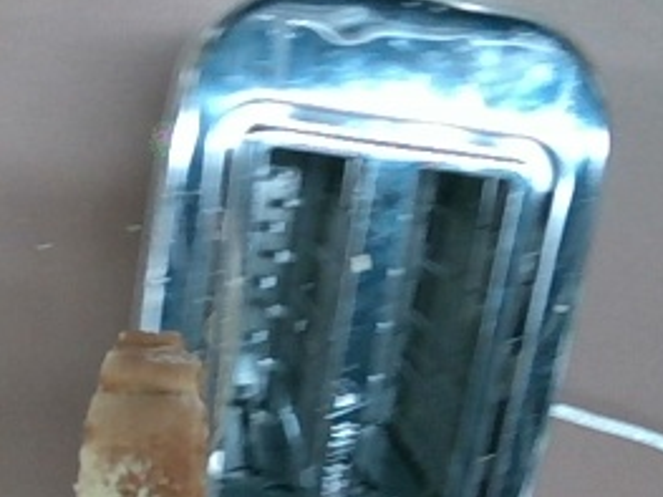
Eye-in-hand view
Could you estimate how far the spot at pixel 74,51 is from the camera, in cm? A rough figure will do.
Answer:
50 cm
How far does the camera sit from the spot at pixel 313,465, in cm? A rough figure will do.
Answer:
37 cm
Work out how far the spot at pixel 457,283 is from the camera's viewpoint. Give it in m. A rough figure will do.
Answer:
0.41 m
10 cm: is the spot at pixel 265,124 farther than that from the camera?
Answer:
yes
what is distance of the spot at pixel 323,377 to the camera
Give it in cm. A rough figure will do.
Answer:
37 cm
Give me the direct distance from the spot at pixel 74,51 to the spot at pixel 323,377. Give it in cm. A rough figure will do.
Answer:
24 cm
